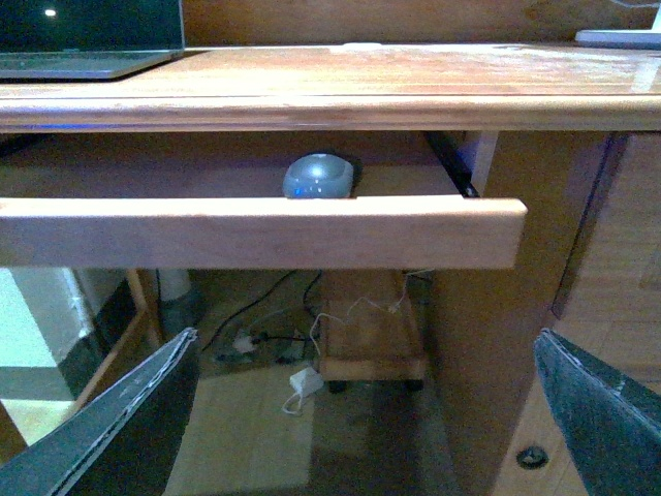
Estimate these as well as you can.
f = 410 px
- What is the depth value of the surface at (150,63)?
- Approx. 443 millimetres
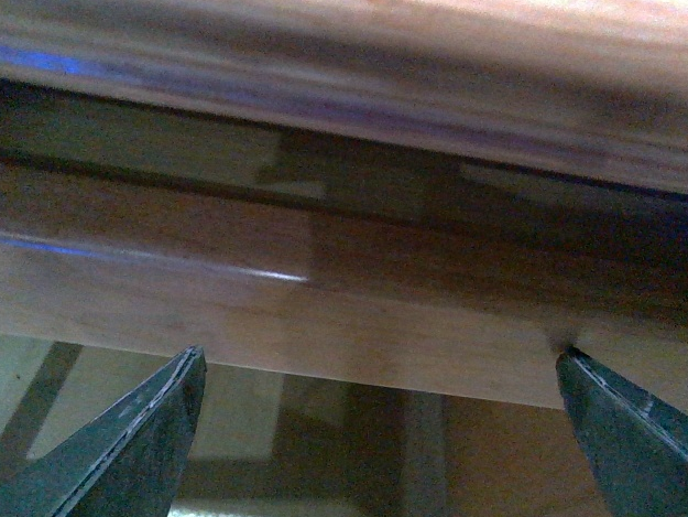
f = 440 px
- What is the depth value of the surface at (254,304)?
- Approx. 93 millimetres
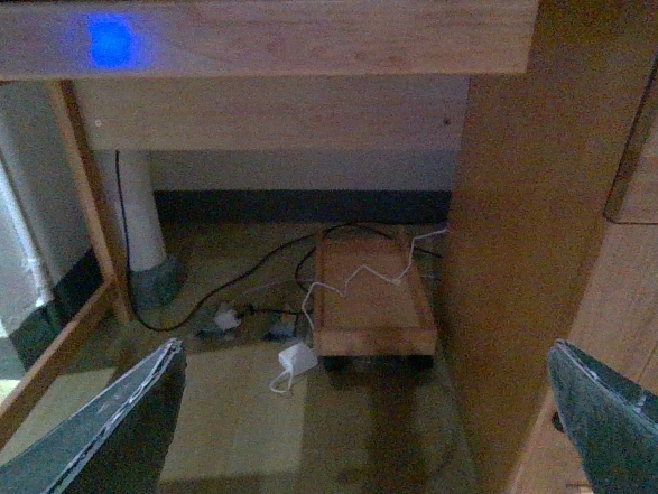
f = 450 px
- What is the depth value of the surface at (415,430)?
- Approx. 788 millimetres
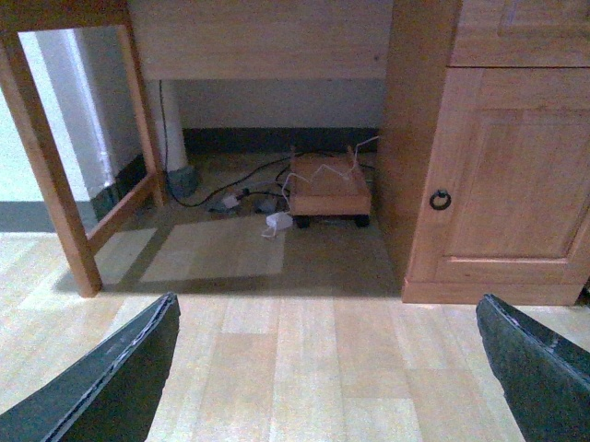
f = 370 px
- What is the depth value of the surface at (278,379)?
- Approx. 708 millimetres
